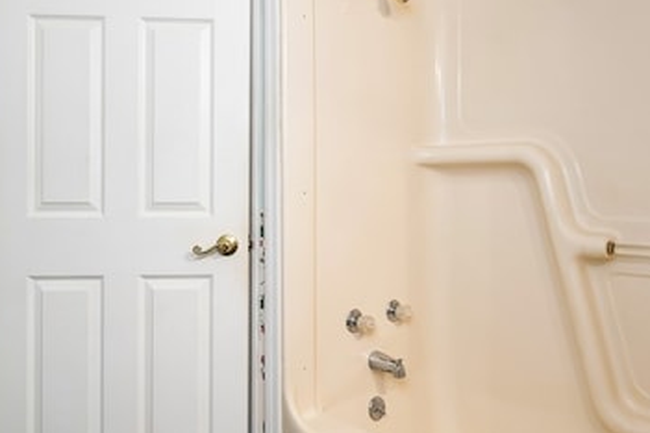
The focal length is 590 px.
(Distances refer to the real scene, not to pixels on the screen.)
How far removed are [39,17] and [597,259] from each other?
1785mm

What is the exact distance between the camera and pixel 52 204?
1810mm

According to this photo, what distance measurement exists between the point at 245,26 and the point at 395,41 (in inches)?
21.6

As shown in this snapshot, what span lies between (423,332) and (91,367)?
3.55 ft

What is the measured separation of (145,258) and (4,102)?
583mm

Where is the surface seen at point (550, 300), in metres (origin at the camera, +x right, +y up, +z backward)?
(0.74, -0.28, -1.87)

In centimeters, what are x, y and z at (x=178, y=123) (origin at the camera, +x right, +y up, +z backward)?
(-42, 28, -178)

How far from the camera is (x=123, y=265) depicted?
1811 mm

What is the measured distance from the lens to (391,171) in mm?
2045

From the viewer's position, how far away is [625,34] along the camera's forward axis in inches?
66.0

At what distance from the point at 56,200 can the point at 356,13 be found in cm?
106

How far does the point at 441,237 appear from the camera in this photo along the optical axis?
7.02ft

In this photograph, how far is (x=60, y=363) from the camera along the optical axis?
1.84 m

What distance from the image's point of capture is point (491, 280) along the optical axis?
203 cm

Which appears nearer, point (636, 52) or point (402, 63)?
point (636, 52)

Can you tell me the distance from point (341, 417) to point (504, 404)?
58cm

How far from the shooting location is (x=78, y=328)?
1.83m

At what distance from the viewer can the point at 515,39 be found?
6.33 ft

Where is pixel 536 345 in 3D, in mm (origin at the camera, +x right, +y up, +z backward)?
(704, -427, -1916)

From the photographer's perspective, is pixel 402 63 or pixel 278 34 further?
pixel 402 63
